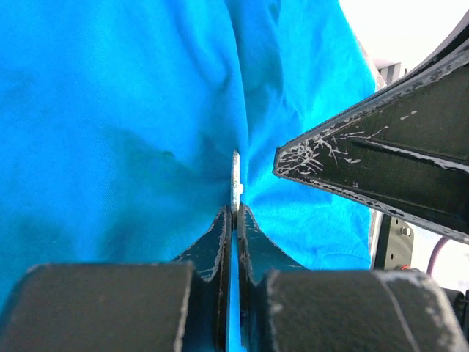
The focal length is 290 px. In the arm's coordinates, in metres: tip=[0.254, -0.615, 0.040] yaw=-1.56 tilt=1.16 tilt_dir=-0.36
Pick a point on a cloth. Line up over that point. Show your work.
Cloth: pixel (130, 99)
Spot straight below the gripper: (219, 213)
Offset right in the image ≈ -0.052 m
Offset up in the image ≈ 0.052 m
Image right, in the arm's axes = (cos(yaw), sin(yaw)) = (cos(-1.56), sin(-1.56)) = (0.011, -1.000)
Image up, in the arm's axes = (-sin(yaw), cos(yaw)) = (1.000, 0.011)
Move = offset right × image right + offset up × image up = -0.052 × (0.011, -1.000) + 0.052 × (1.000, 0.011) = (0.051, 0.053) m
Target = tip + move = (0.254, -0.615) + (0.051, 0.053) = (0.305, -0.562) m
Distance to move = √(0.051² + 0.053²) = 0.074 m
Lined up before moving (within 0.02 m)? 0.074 ≥ 0.02, so no
